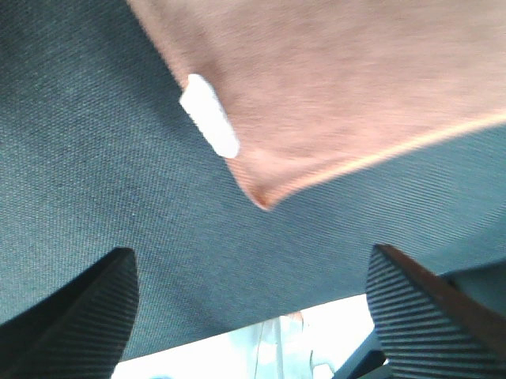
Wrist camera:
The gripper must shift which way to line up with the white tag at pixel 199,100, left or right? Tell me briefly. Left, no doubt.
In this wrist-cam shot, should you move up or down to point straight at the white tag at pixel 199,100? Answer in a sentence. The answer is up.
